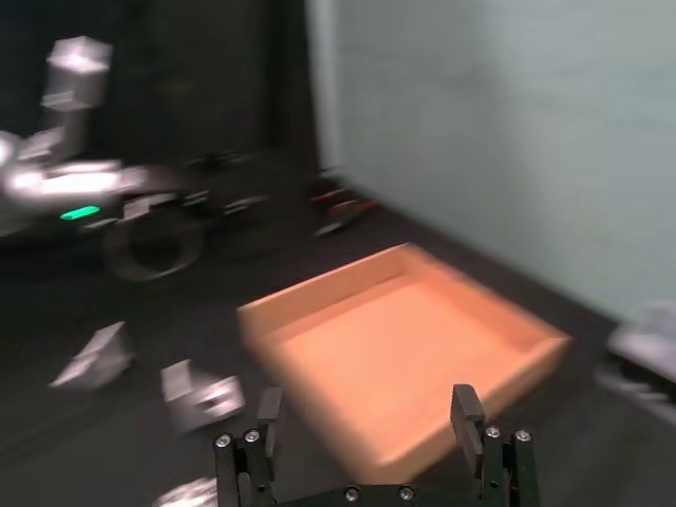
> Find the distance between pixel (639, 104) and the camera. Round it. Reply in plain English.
The distance from the camera to pixel (639, 104) is 23 inches.
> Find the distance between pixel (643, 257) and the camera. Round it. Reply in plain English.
The distance from the camera to pixel (643, 257) is 25 inches.
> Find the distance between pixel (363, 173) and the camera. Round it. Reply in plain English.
The distance from the camera to pixel (363, 173) is 45 inches.
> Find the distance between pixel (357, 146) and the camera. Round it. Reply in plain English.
The distance from the camera to pixel (357, 146) is 44 inches.
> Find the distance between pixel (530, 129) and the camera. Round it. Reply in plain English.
The distance from the camera to pixel (530, 129) is 28 inches.
